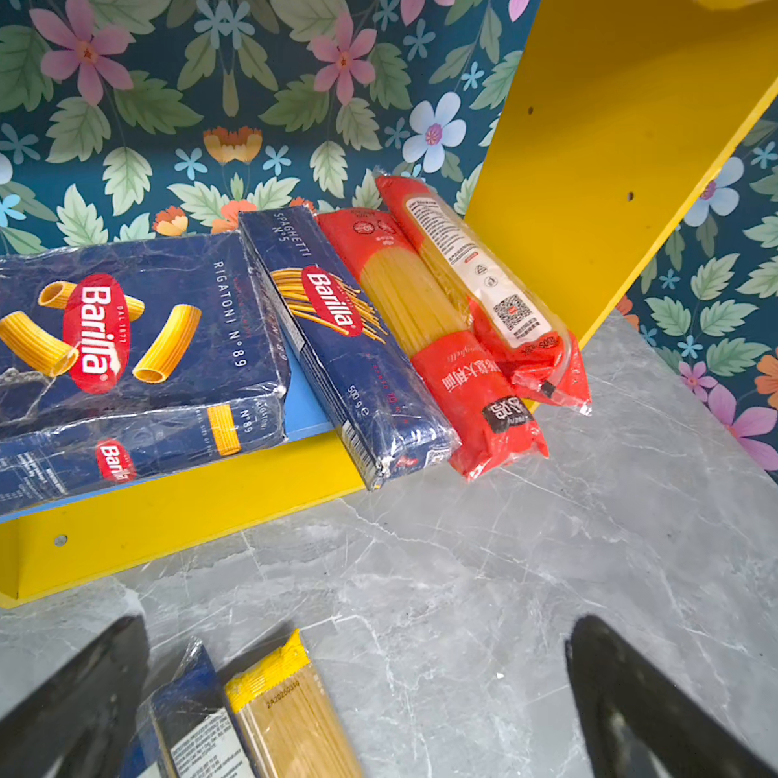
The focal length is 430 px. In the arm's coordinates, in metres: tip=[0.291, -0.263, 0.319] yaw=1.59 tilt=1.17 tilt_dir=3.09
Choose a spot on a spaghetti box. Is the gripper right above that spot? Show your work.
Spaghetti box: at (343, 338)
Where the gripper would land: (295, 741)
Offset right in the picture ≈ 0.008 m
Offset up in the picture ≈ 0.207 m
Picture right, in the arm's axes = (cos(yaw), sin(yaw)) = (cos(1.59), sin(1.59)) = (-0.019, 1.000)
Picture up, in the arm's axes = (-sin(yaw), cos(yaw)) = (-1.000, -0.019)
Move = offset right × picture right + offset up × picture up = 0.008 × (-0.019, 1.000) + 0.207 × (-1.000, -0.019) = (-0.207, 0.004) m
New position = tip + move = (0.291, -0.263) + (-0.207, 0.004) = (0.084, -0.259) m
Length of the move = √((-0.207)² + 0.004²) = 0.207 m
Lined up (within 0.02 m)? 0.207 ≥ 0.02, so no
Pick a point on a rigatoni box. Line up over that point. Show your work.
Rigatoni box: at (68, 338)
Where the gripper would land: (295, 741)
Offset right in the picture ≈ -0.153 m
Offset up in the picture ≈ 0.165 m
Picture right, in the arm's axes = (cos(yaw), sin(yaw)) = (cos(1.59), sin(1.59)) = (-0.019, 1.000)
Picture up, in the arm's axes = (-sin(yaw), cos(yaw)) = (-1.000, -0.019)
Move = offset right × picture right + offset up × picture up = -0.153 × (-0.019, 1.000) + 0.165 × (-1.000, -0.019) = (-0.162, -0.156) m
New position = tip + move = (0.291, -0.263) + (-0.162, -0.156) = (0.129, -0.419) m
Length of the move = √((-0.162)² + (-0.156)²) = 0.225 m
Lined up already (within 0.02 m)? 0.225 ≥ 0.02, so no
